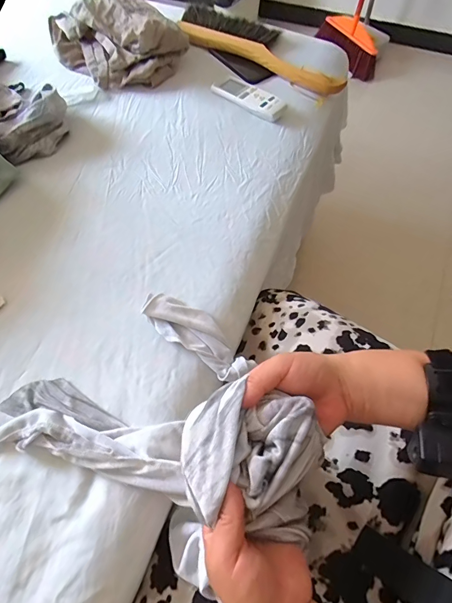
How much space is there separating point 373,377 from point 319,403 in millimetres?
52

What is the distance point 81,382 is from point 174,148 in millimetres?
428

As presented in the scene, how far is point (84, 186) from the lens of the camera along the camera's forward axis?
1.985 ft

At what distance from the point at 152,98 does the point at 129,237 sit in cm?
34.4

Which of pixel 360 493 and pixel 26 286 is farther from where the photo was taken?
pixel 26 286

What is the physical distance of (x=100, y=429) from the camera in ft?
1.39

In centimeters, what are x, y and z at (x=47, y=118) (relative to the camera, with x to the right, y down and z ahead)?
(-30.5, -31.2, 62.2)

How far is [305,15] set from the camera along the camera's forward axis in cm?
213.3

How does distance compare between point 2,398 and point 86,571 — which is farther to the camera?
point 2,398

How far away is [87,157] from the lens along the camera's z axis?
63.9 centimetres

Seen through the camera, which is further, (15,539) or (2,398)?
(2,398)

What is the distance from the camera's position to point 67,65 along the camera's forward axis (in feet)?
2.50

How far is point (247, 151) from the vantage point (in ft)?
2.15

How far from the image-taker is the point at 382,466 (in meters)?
0.41

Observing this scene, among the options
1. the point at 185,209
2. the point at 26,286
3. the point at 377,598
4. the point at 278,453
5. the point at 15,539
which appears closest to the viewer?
the point at 278,453

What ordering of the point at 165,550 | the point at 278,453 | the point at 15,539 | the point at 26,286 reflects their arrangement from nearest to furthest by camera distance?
the point at 278,453 < the point at 15,539 < the point at 165,550 < the point at 26,286

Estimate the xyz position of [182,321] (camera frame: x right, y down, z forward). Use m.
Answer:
(-0.056, 0.025, 0.482)

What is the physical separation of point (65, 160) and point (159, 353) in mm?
398

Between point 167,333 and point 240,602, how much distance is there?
0.935 ft

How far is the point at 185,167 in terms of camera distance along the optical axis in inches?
24.90

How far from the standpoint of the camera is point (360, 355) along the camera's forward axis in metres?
0.34

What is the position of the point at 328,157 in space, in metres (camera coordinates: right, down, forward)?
(0.254, -0.357, 0.924)

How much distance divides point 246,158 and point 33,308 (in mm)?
420
